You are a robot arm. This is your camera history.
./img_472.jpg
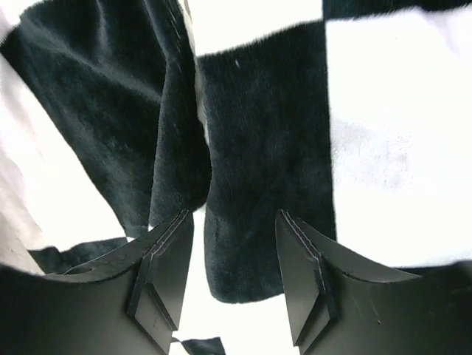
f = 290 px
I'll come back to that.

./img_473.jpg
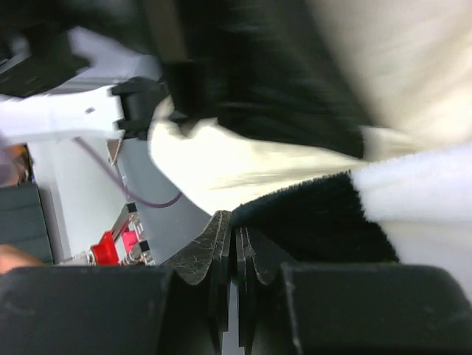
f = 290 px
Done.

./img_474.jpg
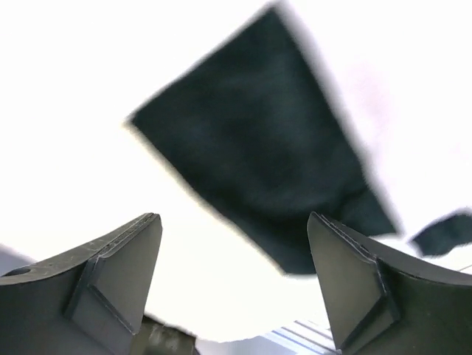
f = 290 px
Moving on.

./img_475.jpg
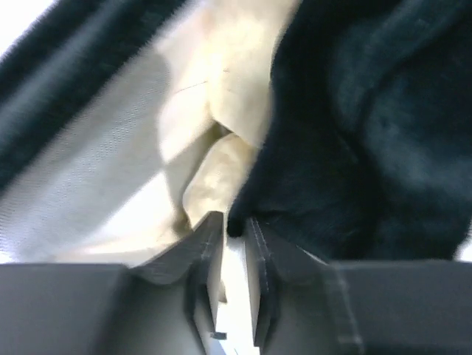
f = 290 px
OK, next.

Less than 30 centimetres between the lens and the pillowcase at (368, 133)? Yes.
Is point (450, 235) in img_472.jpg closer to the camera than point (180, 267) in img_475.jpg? No.
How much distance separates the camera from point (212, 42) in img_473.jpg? 11.6 centimetres.
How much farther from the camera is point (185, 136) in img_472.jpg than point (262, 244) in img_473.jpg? 6.4 centimetres.
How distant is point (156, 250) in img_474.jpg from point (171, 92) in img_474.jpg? 11.5 centimetres.
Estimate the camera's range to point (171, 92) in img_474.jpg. 20.3 centimetres.
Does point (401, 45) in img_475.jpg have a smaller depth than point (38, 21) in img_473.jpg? Yes.
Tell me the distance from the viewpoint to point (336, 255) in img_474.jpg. 10.4 centimetres.
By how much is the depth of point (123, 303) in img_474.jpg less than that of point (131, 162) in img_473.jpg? 72.0 centimetres.
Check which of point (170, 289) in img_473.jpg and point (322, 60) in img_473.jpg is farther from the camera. Point (322, 60) in img_473.jpg.
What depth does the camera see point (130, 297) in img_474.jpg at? 10.4 centimetres.
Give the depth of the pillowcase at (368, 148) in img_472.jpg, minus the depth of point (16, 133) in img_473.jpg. -19.3 centimetres.
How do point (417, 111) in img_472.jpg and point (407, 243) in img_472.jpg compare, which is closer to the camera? Point (417, 111) in img_472.jpg.
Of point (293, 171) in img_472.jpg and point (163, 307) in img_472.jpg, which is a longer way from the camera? Point (293, 171) in img_472.jpg.
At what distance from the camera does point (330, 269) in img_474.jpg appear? 11.0 centimetres.
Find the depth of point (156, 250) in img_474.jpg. 13.9 centimetres.
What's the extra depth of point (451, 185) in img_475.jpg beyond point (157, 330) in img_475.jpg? 7.5 centimetres.
